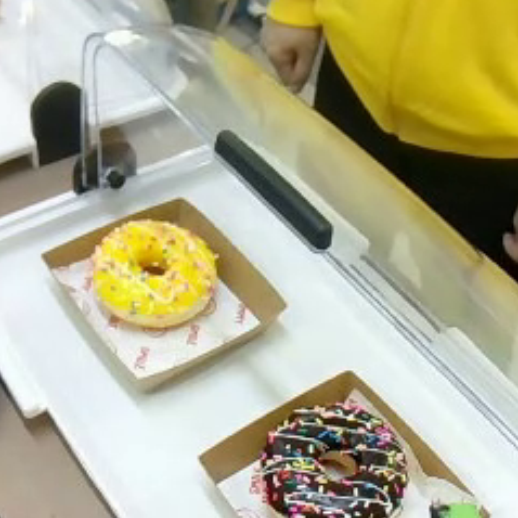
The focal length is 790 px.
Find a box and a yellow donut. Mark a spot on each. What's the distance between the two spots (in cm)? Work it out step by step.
Box: at (239, 274), depth ≈ 60.0 cm
Yellow donut: at (152, 272), depth ≈ 58.5 cm
Offset across the image ≈ 6.5 cm
Depth offset = 60.0 − 58.5 = 1.5 cm
Distance = √(offset across the image² + depth offset²) = √(6.5² + 1.5²) = 6.7 cm
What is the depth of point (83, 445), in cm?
49.3
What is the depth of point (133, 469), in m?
0.495
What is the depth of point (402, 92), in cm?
70.1
